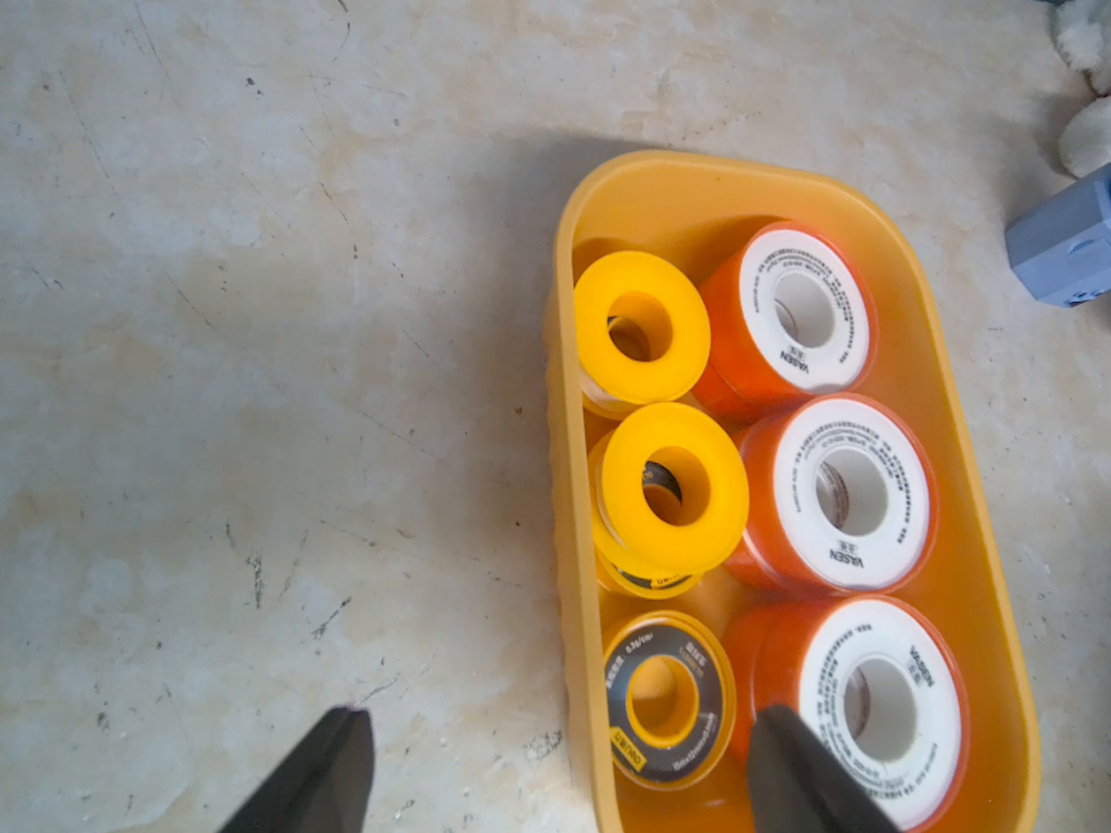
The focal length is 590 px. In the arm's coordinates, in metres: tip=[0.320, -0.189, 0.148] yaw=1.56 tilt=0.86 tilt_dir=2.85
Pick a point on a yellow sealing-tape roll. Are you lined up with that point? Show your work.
Yellow sealing-tape roll: pixel (641, 321)
Going straight down, the gripper lands at: (461, 676)
Gap right in the picture ≈ 0.060 m
Gap up in the picture ≈ 0.125 m
Picture right, in the arm's axes = (cos(yaw), sin(yaw)) = (cos(1.56), sin(1.56)) = (0.011, 1.000)
Picture up, in the arm's axes = (-sin(yaw), cos(yaw)) = (-1.000, 0.011)
Move = gap right × picture right + gap up × picture up = 0.060 × (0.011, 1.000) + 0.125 × (-1.000, 0.011) = (-0.124, 0.061) m
Target = tip + move = (0.320, -0.189) + (-0.124, 0.061) = (0.196, -0.128) m
Length of the move = √((-0.124)² + 0.061²) = 0.138 m
Lined up (within 0.02 m)? 0.138 ≥ 0.02, so no
